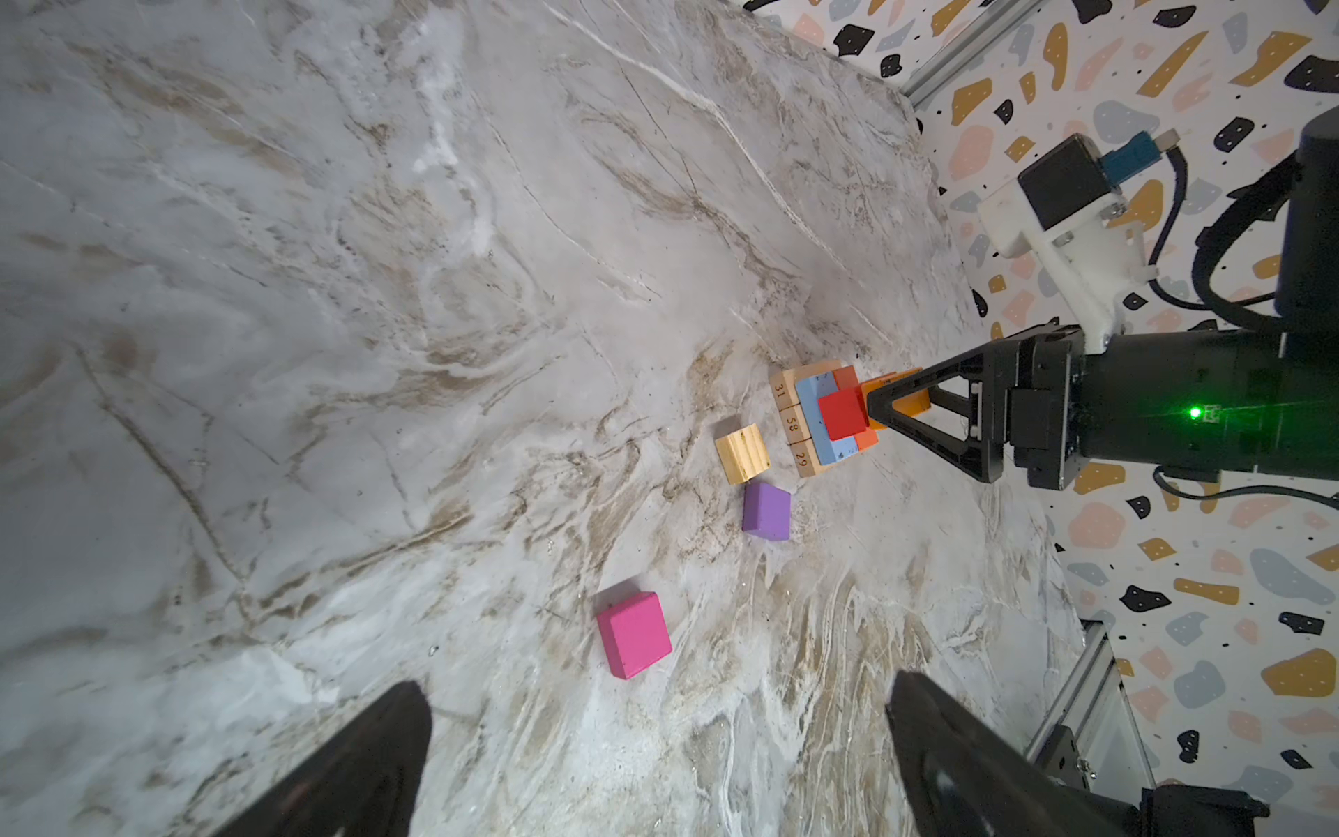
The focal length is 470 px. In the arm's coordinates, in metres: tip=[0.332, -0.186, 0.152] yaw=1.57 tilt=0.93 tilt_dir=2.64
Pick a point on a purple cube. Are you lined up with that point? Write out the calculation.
Purple cube: at (764, 498)
Going straight down, the gripper lands at: (478, 653)
Error right in the picture: about 0.166 m
Error up in the picture: about 0.079 m
Picture right, in the arm's axes = (cos(yaw), sin(yaw)) = (cos(1.57), sin(1.57)) = (0.001, 1.000)
Picture up, in the arm's axes = (-sin(yaw), cos(yaw)) = (-1.000, 0.001)
Move = error right * picture right + error up * picture up = 0.166 * (0.001, 1.000) + 0.079 * (-1.000, 0.001) = (-0.079, 0.166) m
Target = tip + move = (0.332, -0.186) + (-0.079, 0.166) = (0.253, -0.020) m
Distance to move = sqrt((-0.079)^2 + 0.166^2) = 0.184 m
Lined up (within 0.02 m)? 0.184 >= 0.02, so no
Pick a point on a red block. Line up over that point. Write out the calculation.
Red block: at (844, 405)
Going straight down, the gripper lands at: (478, 653)
Error right in the picture: about 0.212 m
Error up in the picture: about 0.138 m
Picture right, in the arm's axes = (cos(yaw), sin(yaw)) = (cos(1.57), sin(1.57)) = (0.001, 1.000)
Picture up, in the arm's axes = (-sin(yaw), cos(yaw)) = (-1.000, 0.001)
Move = error right * picture right + error up * picture up = 0.212 * (0.001, 1.000) + 0.138 * (-1.000, 0.001) = (-0.138, 0.212) m
Target = tip + move = (0.332, -0.186) + (-0.138, 0.212) = (0.194, 0.026) m
Distance to move = sqrt((-0.138)^2 + 0.212^2) = 0.253 m
Lined up to begin with (within 0.02 m)? 0.253 >= 0.02, so no
